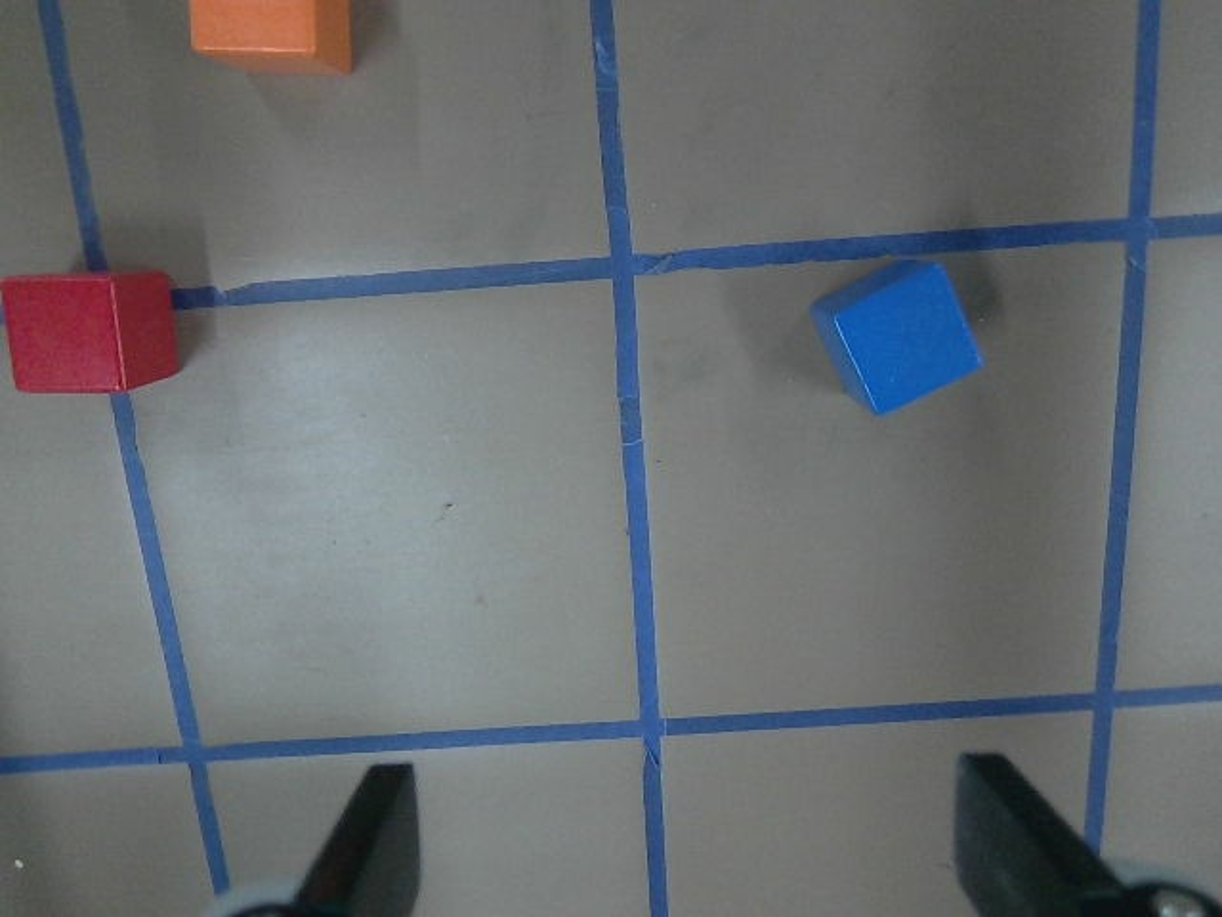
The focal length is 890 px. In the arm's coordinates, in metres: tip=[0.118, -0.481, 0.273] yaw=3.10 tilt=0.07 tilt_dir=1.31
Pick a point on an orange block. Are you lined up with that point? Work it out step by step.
Orange block: at (264, 37)
Going straight down, the gripper lands at: (648, 476)
Offset right in the picture: about -0.147 m
Offset up in the picture: about 0.190 m
Picture right, in the arm's axes = (cos(yaw), sin(yaw)) = (cos(3.10), sin(3.10)) = (-0.999, 0.042)
Picture up, in the arm's axes = (-sin(yaw), cos(yaw)) = (-0.042, -0.999)
Move = offset right * picture right + offset up * picture up = -0.147 * (-0.999, 0.042) + 0.190 * (-0.042, -0.999) = (0.139, -0.196) m
Target = tip + move = (0.118, -0.481) + (0.139, -0.196) = (0.257, -0.677) m
Length of the move = sqrt(0.139^2 + (-0.196)^2) = 0.240 m
Lined up (within 0.02 m)? 0.240 >= 0.02, so no
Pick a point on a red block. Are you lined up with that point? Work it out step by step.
Red block: at (86, 333)
Going straight down, the gripper lands at: (648, 476)
Offset right in the picture: about -0.236 m
Offset up in the picture: about 0.077 m
Picture right, in the arm's axes = (cos(yaw), sin(yaw)) = (cos(3.10), sin(3.10)) = (-0.999, 0.042)
Picture up, in the arm's axes = (-sin(yaw), cos(yaw)) = (-0.042, -0.999)
Move = offset right * picture right + offset up * picture up = -0.236 * (-0.999, 0.042) + 0.077 * (-0.042, -0.999) = (0.233, -0.087) m
Target = tip + move = (0.118, -0.481) + (0.233, -0.087) = (0.351, -0.568) m
Length of the move = sqrt(0.233^2 + (-0.087)^2) = 0.249 m
Lined up (within 0.02 m)? 0.249 >= 0.02, so no
